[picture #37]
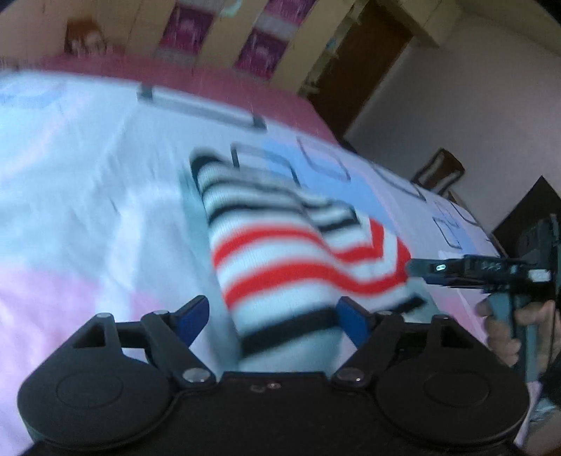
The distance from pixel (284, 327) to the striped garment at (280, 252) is 5 cm.
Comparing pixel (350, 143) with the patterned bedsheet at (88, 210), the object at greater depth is pixel (350, 143).
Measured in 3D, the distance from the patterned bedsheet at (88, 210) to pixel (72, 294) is 8 cm.
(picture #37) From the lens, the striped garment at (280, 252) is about 17 cm away.
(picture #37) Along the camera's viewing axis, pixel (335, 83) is 261 cm out.
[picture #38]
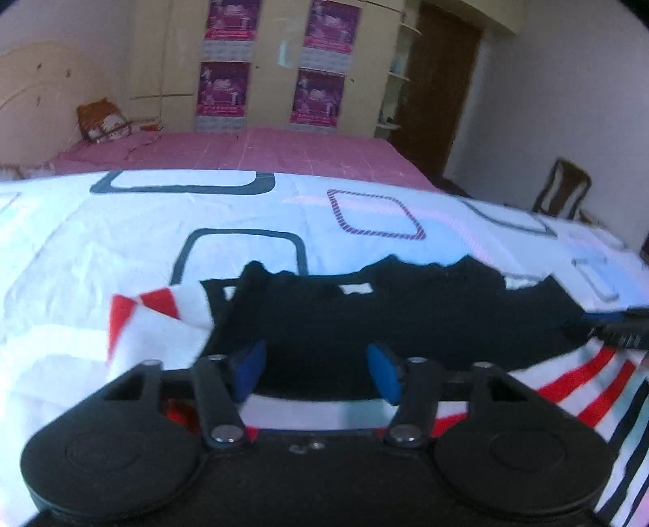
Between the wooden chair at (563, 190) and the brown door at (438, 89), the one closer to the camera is the wooden chair.
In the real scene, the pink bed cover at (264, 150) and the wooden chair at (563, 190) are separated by 211 cm, point to point.
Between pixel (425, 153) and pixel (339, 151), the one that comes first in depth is pixel (339, 151).
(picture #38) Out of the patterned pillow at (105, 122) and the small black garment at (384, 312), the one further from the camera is the patterned pillow.
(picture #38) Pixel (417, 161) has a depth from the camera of 286 cm.
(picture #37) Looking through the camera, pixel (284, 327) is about 14 cm away.
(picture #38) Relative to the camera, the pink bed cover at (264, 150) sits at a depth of 125 cm.
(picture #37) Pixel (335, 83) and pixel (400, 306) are 312 cm apart.
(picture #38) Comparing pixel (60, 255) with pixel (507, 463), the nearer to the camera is pixel (507, 463).
